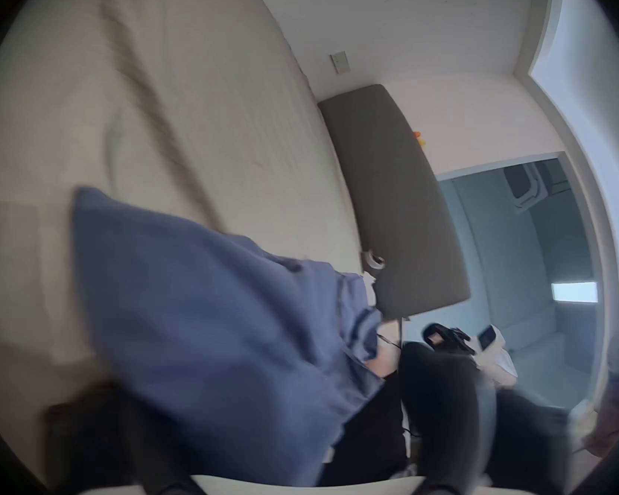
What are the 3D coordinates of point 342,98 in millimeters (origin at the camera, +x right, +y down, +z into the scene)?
(226, -1025, 1217)

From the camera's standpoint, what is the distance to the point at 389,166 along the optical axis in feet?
3.396

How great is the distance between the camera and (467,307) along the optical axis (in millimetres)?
3416

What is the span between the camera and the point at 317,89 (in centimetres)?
119.1

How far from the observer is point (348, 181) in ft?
3.637

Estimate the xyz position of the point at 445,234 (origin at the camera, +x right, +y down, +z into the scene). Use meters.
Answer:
(0.652, -0.065, 0.886)

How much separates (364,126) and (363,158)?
240mm

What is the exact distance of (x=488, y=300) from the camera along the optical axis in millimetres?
3258

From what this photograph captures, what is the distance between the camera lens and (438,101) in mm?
1041

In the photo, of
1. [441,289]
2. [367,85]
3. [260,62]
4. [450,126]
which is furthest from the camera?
[367,85]

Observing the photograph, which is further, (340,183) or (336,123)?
(336,123)

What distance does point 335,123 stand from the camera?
1.201 meters

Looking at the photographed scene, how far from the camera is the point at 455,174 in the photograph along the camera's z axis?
3.313 ft

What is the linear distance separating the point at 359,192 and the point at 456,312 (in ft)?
13.019

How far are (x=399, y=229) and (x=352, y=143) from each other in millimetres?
577

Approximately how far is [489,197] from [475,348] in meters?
5.161

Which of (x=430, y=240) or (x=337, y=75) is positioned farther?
(x=337, y=75)

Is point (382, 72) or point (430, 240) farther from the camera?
point (382, 72)

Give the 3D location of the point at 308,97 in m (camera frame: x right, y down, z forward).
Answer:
(-0.006, -0.668, 0.795)

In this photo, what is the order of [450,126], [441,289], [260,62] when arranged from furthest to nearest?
[450,126]
[441,289]
[260,62]

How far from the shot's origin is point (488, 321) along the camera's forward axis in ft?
10.410

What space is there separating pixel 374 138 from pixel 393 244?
0.631m

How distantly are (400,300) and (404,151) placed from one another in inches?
30.94
